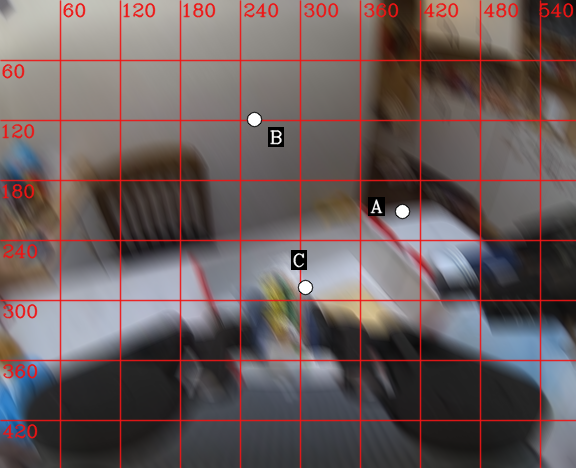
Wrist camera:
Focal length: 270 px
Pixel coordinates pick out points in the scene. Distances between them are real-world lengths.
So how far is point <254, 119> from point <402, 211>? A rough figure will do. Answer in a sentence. It's about 1536 mm.
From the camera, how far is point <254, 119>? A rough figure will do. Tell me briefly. Maybe 1030 mm.
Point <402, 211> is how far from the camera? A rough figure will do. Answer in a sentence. It's roughly 2070 mm from the lens.
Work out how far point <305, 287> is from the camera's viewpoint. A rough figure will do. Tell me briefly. Depth: 442 mm.
